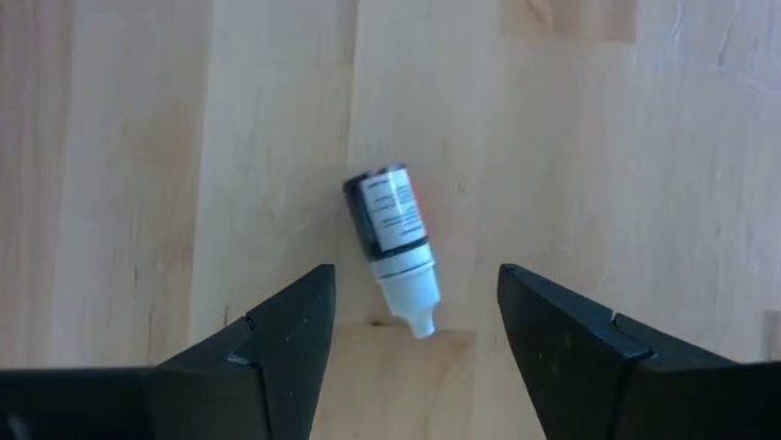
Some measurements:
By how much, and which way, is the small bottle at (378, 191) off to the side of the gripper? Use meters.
That's 0.013 meters to the left.
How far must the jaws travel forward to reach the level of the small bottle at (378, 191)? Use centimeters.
Roughly 0.6 centimeters ahead of the tips.
